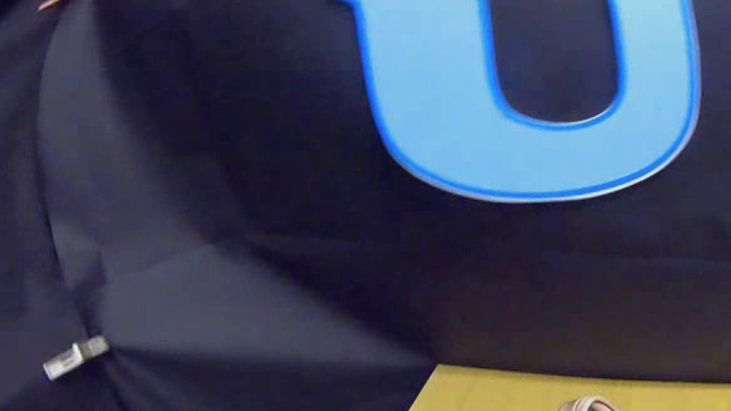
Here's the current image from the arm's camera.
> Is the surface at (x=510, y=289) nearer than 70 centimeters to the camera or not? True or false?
True.
